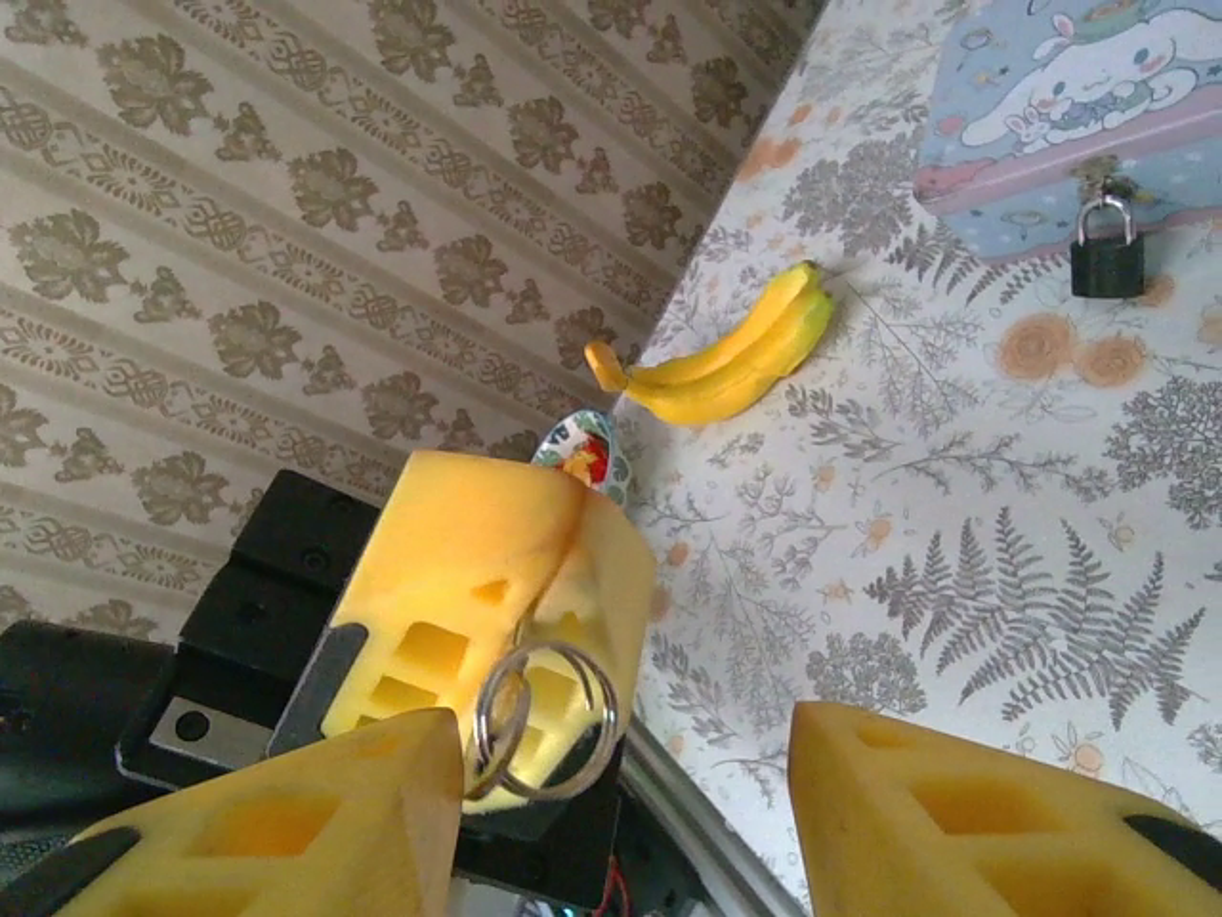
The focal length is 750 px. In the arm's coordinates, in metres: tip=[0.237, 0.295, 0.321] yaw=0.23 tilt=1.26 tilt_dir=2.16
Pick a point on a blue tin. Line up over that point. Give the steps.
Blue tin: at (1070, 98)
Going straight down, the gripper lands: right of the picture
Gap right in the picture ~ 0.089 m (measured in the arm's xy plane; from this camera angle, the point appears left of the landing spot)
Gap up in the picture ~ 0.325 m
Picture right, in the arm's axes = (cos(yaw), sin(yaw)) = (cos(0.23), sin(0.23)) = (0.974, 0.228)
Picture up, in the arm's axes = (-sin(yaw), cos(yaw)) = (-0.228, 0.974)
Move = gap right * picture right + gap up * picture up = 0.089 * (0.974, 0.228) + 0.325 * (-0.228, 0.974) = (0.013, 0.337) m
New position = tip + move = (0.237, 0.295) + (0.013, 0.337) = (0.250, 0.632) m
Length of the move = sqrt(0.013**2 + 0.337**2) = 0.337 m
Lined up before the move (within 0.02 m)? 0.337 >= 0.02, so no
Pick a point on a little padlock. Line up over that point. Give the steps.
Little padlock: at (1108, 251)
Going straight down, the gripper lands: right of the picture
Gap right in the picture ~ 0.066 m (measured in the arm's xy plane; from this camera angle, the point appears left of the landing spot)
Gap up in the picture ~ 0.272 m
Picture right, in the arm's axes = (cos(yaw), sin(yaw)) = (cos(0.23), sin(0.23)) = (0.974, 0.228)
Picture up, in the arm's axes = (-sin(yaw), cos(yaw)) = (-0.228, 0.974)
Move = gap right * picture right + gap up * picture up = 0.066 * (0.974, 0.228) + 0.272 * (-0.228, 0.974) = (0.002, 0.280) m
New position = tip + move = (0.237, 0.295) + (0.002, 0.280) = (0.239, 0.575) m
Length of the move = sqrt(0.002**2 + 0.280**2) = 0.280 m
Lined up before the move (within 0.02 m)? 0.280 >= 0.02, so no
